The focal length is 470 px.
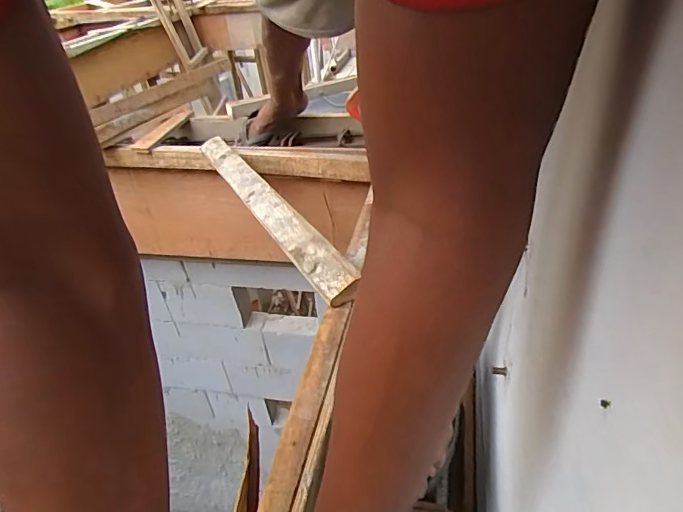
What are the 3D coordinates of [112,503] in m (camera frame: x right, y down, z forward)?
(-0.113, 0.122, 0.231)

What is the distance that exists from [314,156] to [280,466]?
80.4 centimetres

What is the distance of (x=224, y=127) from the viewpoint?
137.7 cm

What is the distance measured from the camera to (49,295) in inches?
9.22

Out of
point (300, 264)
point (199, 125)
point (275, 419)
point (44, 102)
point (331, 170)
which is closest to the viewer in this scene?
point (44, 102)

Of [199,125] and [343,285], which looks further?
[199,125]

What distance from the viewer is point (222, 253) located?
1.347 meters

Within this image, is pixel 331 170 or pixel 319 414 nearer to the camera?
pixel 319 414

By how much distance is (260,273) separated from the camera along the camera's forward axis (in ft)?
4.985

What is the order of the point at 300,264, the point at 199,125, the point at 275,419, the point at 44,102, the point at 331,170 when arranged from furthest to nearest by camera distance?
the point at 275,419 > the point at 199,125 > the point at 331,170 > the point at 300,264 > the point at 44,102

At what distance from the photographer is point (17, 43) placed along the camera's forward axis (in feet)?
0.659

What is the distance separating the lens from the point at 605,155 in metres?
0.190

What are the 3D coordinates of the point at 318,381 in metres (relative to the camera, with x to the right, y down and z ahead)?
(-0.027, 0.149, 0.549)

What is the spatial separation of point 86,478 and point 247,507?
28.8 cm

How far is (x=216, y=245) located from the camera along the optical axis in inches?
52.68

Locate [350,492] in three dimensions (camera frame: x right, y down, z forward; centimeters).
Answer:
(0.5, 13.5, 26.3)

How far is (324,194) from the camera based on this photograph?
1198 millimetres

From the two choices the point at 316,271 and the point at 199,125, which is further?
the point at 199,125

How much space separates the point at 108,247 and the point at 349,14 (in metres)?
0.559

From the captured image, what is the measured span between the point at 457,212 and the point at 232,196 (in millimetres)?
1199

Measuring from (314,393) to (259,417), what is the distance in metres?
1.543

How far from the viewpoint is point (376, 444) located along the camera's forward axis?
0.764ft

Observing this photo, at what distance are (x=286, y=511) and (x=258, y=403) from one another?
160.9 centimetres
